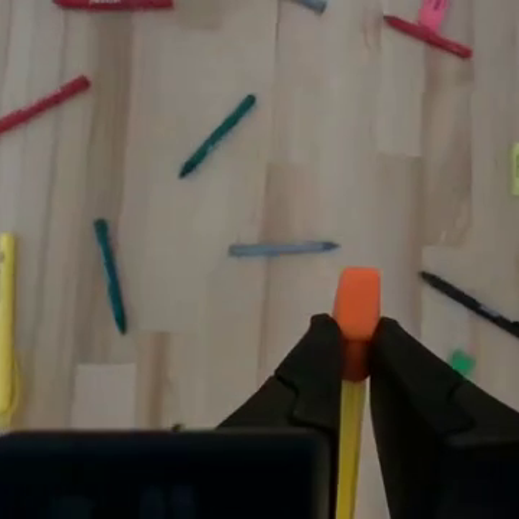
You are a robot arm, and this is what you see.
claw tip to the yellow pen at (2, 332) distance: 31.9 cm.
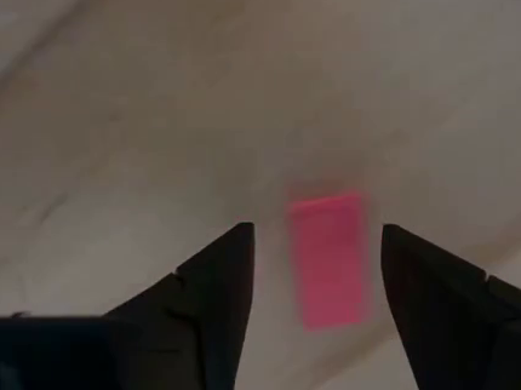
claw tip to the small flat pink rubber eraser at (328, 261) distance: 2.0 cm.
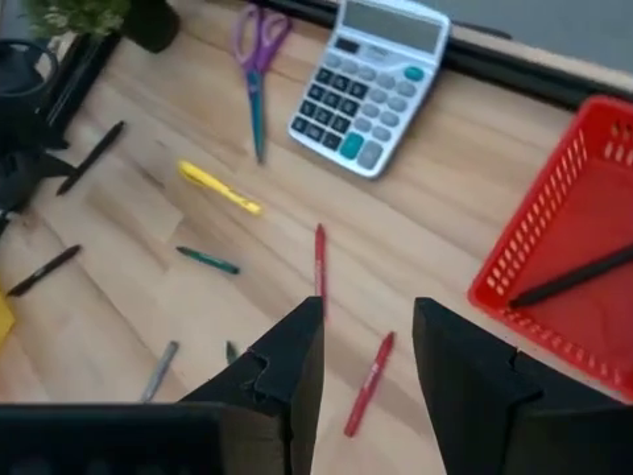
claw tip to the red bin at (574, 310) distance: 23.8 cm.
